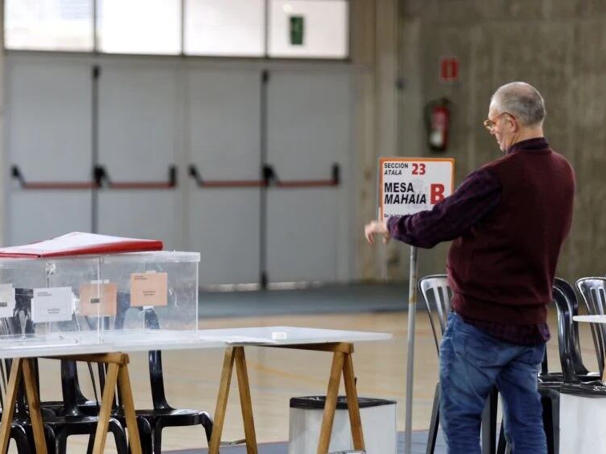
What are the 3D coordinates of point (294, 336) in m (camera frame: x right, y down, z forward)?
(-0.03, 0.42, 8.78)

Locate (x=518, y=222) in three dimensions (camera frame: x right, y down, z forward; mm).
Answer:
(723, -16, 7693)

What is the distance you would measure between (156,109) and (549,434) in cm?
1488

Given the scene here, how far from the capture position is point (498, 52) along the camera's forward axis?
2480cm

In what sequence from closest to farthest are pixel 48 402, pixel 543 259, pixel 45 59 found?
1. pixel 543 259
2. pixel 48 402
3. pixel 45 59

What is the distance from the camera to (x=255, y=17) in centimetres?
2491

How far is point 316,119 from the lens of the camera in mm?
25712

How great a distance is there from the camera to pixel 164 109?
24441 mm

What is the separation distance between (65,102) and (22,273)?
15.9 metres

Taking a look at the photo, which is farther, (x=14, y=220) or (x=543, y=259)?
(x=14, y=220)

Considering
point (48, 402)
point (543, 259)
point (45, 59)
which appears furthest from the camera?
point (45, 59)

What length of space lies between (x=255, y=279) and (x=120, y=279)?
17.2 meters

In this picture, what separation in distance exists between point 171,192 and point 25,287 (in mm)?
16813

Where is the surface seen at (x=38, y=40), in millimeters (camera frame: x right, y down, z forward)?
(-2715, -1920, 23515)

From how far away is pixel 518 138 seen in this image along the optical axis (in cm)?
782

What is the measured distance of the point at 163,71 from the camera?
79.9 feet

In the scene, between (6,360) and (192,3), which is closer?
(6,360)

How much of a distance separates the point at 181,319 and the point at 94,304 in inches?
19.6

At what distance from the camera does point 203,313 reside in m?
20.9

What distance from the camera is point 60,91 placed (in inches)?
931

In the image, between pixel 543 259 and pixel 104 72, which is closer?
pixel 543 259

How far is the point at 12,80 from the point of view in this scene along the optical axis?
23.3 m

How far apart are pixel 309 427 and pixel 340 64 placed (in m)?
17.1
